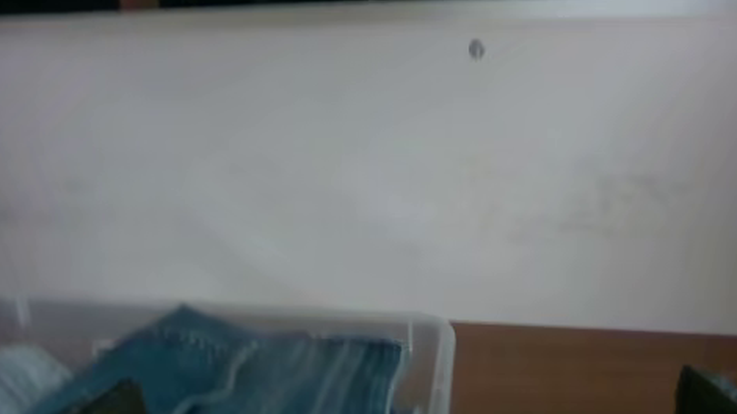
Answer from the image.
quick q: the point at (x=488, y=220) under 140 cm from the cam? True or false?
True.

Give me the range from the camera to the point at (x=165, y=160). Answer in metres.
Approx. 0.681 m.

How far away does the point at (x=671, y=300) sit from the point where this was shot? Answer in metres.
Approx. 0.602 m.

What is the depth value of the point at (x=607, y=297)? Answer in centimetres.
Approx. 61.7 cm.

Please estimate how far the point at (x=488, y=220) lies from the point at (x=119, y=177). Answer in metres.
Approx. 0.492 m.

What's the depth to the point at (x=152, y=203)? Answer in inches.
Approx. 27.5 in.

